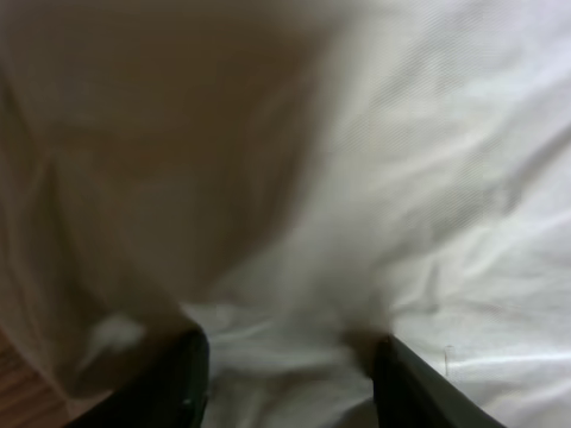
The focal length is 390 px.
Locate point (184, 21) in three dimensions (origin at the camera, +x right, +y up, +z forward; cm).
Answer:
(-2.0, 3.9, 7.8)

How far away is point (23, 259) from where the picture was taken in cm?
8.5

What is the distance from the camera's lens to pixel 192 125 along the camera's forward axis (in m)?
0.081

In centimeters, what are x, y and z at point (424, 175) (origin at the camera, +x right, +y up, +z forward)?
(3.1, 0.9, 8.6)

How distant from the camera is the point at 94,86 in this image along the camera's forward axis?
0.083 metres

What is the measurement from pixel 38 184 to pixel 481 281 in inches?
4.09

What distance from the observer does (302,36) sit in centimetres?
8.0

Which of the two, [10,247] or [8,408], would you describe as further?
[8,408]

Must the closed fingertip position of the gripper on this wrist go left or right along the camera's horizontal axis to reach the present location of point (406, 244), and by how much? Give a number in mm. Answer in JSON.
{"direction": "right", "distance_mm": 26}

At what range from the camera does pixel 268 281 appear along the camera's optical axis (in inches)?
3.43

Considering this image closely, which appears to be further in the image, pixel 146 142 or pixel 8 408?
pixel 8 408

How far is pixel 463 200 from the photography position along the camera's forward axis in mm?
88

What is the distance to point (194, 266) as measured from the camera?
0.280 ft

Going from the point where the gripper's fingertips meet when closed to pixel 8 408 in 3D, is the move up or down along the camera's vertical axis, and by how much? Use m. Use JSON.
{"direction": "down", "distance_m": 0.022}

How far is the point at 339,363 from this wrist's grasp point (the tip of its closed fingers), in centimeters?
1.3

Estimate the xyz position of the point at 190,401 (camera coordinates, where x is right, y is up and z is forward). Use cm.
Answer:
(-2.0, -3.9, 8.1)

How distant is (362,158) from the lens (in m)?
0.084

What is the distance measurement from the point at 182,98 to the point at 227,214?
1.05 inches

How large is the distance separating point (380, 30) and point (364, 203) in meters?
0.037

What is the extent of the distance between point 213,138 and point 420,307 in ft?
0.207

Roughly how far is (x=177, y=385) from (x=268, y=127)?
5.4 cm

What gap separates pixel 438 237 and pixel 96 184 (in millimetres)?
76

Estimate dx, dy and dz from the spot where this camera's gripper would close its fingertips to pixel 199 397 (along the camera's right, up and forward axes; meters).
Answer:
(-0.021, -0.008, -0.007)

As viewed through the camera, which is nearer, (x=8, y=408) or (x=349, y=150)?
(x=349, y=150)

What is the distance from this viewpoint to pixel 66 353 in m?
0.089
